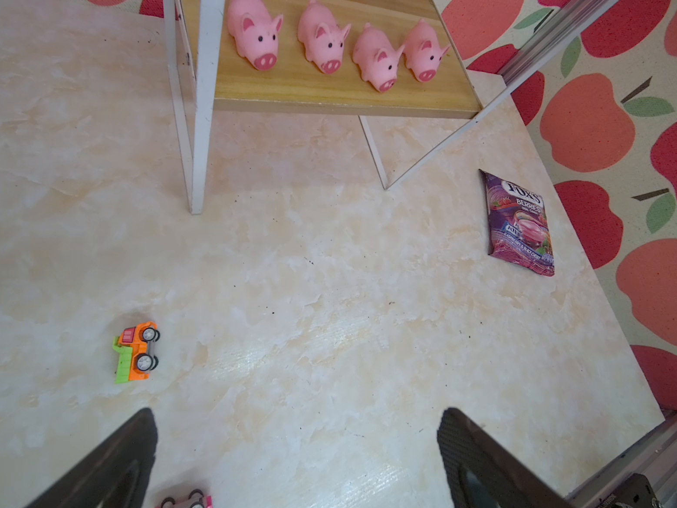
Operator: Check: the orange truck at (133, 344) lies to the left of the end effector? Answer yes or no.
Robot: yes
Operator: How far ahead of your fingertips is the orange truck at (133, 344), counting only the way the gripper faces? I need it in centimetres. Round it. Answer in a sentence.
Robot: The approach-axis offset between the TCP and the orange truck at (133, 344) is 14cm.
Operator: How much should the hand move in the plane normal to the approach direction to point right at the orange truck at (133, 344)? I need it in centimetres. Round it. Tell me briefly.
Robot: The gripper should go 14cm to the left and 9cm down.
